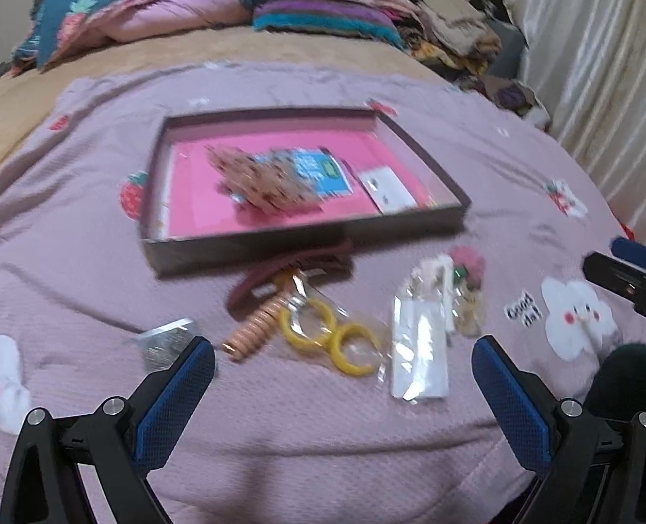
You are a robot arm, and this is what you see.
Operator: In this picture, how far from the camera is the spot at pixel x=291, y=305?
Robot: ~22.0 centimetres
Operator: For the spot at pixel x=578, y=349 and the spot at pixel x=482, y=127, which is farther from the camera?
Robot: the spot at pixel x=482, y=127
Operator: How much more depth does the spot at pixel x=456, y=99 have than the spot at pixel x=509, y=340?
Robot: ~41.1 centimetres
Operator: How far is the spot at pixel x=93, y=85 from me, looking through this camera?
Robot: ~44.1 centimetres
